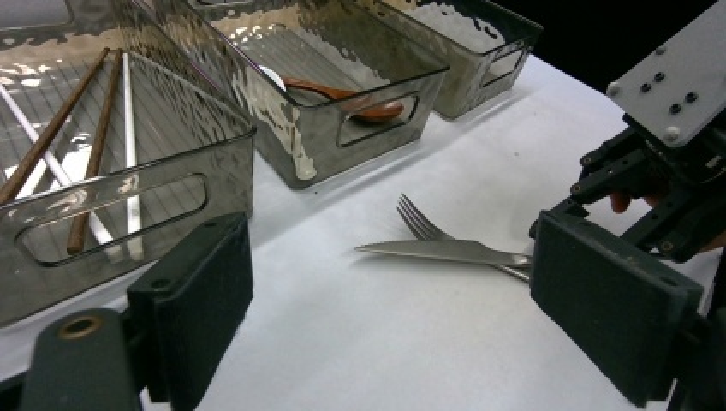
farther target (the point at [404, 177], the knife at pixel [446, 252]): the point at [404, 177]
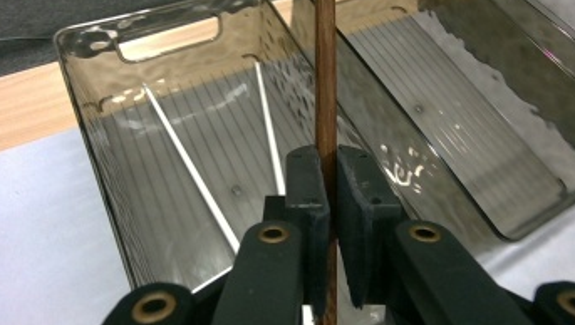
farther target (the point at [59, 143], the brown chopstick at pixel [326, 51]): the point at [59, 143]
